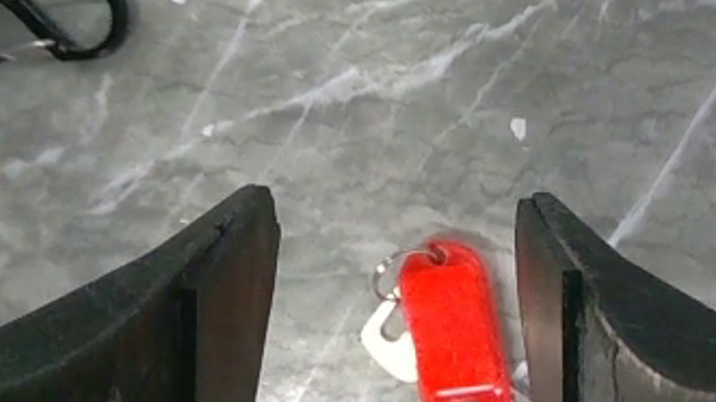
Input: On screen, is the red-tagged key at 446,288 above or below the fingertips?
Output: Below.
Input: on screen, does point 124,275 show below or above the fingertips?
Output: Below.
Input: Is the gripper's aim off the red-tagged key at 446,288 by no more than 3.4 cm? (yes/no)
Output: No.
